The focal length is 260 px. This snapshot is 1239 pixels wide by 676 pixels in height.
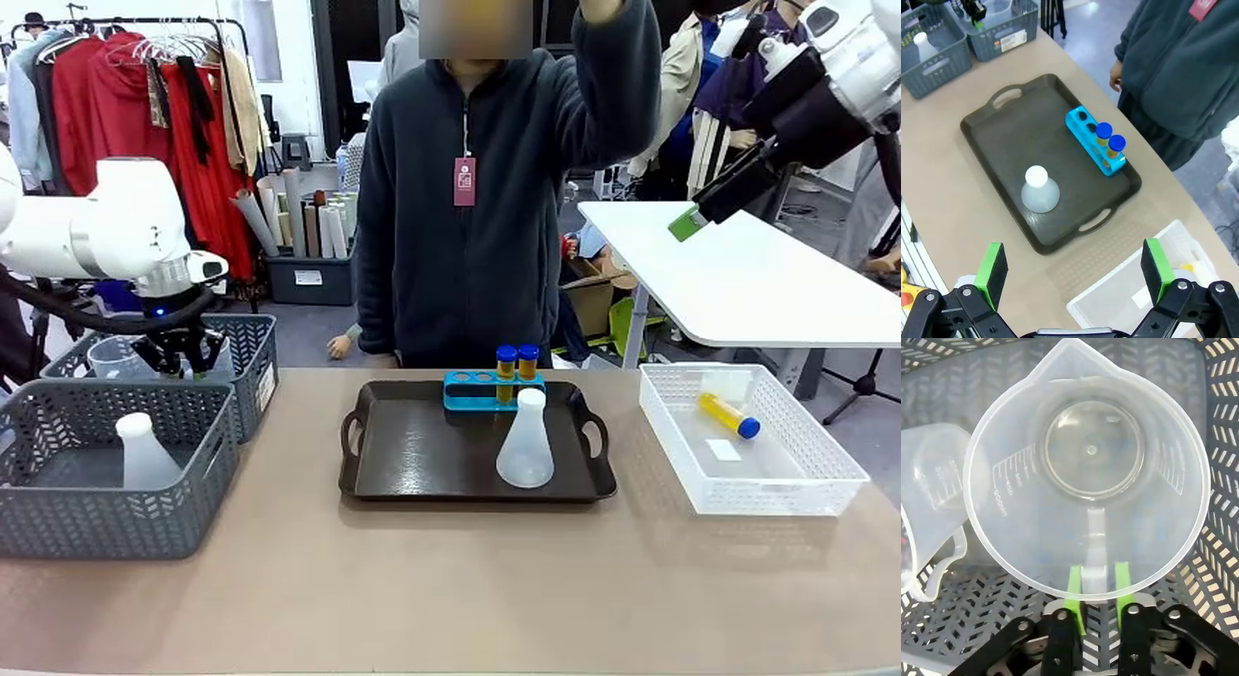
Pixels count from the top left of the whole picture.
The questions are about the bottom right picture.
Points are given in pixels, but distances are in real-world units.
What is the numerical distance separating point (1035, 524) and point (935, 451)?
79 mm

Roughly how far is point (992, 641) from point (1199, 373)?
0.220 meters

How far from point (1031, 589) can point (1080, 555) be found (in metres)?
0.091

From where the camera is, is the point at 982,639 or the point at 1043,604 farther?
the point at 1043,604

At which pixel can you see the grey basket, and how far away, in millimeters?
(943, 394), 189 millimeters

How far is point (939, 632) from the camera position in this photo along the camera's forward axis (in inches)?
6.44

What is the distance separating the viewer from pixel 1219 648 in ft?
0.234

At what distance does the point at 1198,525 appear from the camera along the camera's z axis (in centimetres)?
9.1

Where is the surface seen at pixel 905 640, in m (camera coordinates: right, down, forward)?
(-0.131, 0.105, 0.153)

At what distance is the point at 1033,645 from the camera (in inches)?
3.63

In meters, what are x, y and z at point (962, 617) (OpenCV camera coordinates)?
(-0.087, 0.089, 0.181)

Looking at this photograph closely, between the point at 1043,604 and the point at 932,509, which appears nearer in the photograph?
the point at 932,509

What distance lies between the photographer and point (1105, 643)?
152mm

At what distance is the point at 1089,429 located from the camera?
0.181 meters

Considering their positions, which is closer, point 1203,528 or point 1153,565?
point 1153,565

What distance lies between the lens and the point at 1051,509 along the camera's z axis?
0.173 meters

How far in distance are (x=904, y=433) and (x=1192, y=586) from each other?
0.245 m

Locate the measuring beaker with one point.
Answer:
(1090,472)

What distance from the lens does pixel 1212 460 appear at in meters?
0.181
